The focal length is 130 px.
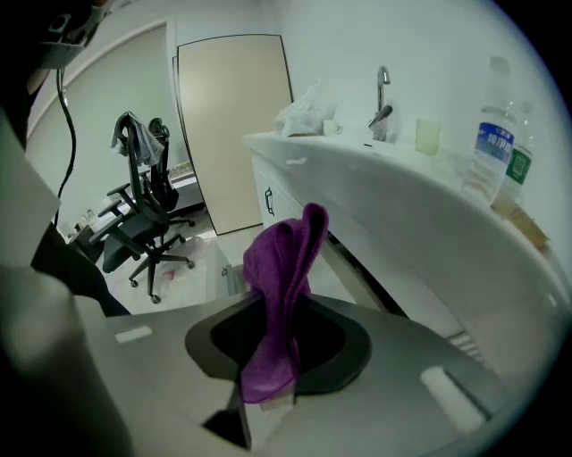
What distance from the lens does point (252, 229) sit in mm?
1263

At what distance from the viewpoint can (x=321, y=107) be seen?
1.840ft

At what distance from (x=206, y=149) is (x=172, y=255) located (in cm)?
90.7

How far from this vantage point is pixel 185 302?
2.434 feet

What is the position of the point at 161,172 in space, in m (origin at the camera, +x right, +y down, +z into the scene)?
(-1.192, -0.528, 1.006)

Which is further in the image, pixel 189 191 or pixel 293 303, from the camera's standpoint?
pixel 189 191

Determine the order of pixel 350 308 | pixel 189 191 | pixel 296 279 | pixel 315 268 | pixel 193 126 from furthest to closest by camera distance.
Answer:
pixel 189 191 > pixel 193 126 > pixel 315 268 > pixel 296 279 > pixel 350 308

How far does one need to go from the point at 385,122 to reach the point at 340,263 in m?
0.475

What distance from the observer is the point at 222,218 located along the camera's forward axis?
1.165m

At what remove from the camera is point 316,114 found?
1.837 ft

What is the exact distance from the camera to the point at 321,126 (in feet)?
1.963

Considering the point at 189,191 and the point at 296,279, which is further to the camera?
the point at 189,191

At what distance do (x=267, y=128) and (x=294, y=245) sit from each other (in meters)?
1.182

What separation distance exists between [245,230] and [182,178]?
1303 millimetres

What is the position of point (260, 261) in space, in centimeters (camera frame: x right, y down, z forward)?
(-1.6, 2.6, 9.7)

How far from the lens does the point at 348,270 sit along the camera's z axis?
0.792ft

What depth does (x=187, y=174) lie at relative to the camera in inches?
63.60

